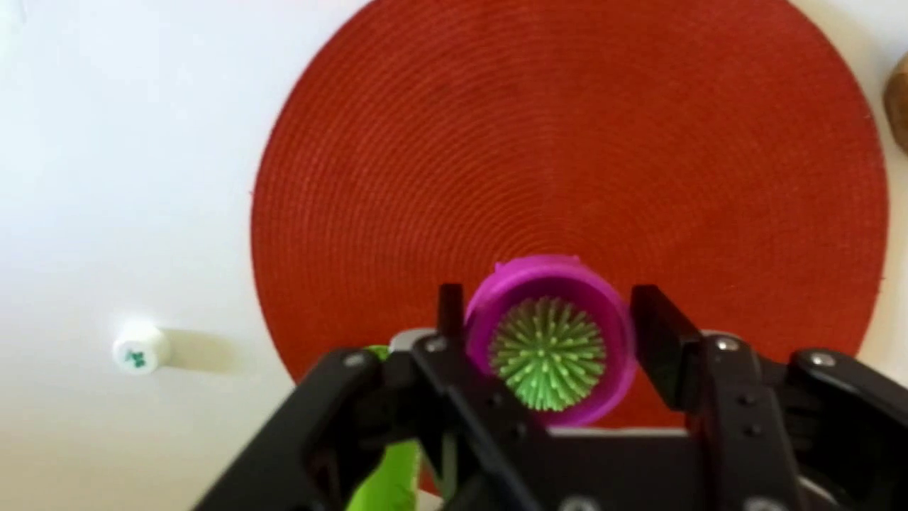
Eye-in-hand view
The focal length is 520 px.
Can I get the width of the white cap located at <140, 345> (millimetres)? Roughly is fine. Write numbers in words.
thirty-three millimetres

